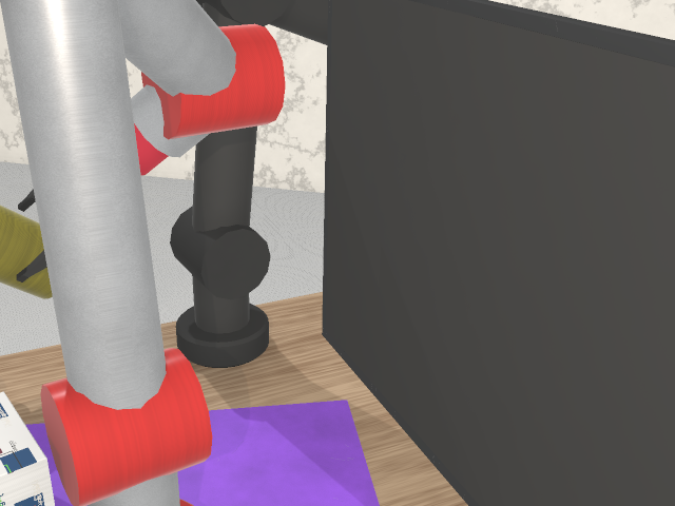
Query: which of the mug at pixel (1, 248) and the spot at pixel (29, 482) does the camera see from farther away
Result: the mug at pixel (1, 248)
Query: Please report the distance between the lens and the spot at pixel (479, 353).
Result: about 50.5 cm
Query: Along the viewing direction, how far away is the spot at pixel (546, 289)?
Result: about 43.3 cm
